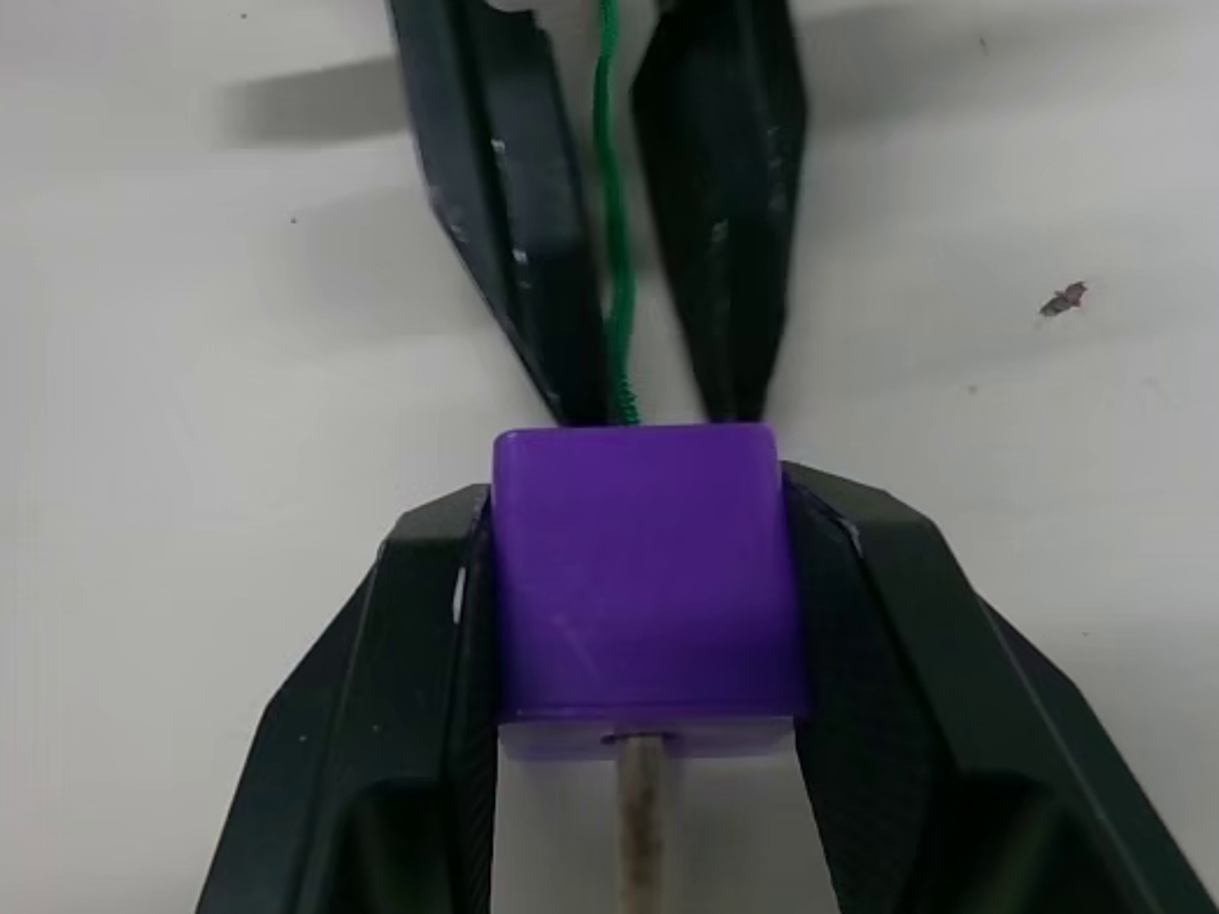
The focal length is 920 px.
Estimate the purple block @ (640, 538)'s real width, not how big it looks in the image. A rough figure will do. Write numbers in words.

Twenty-six millimetres

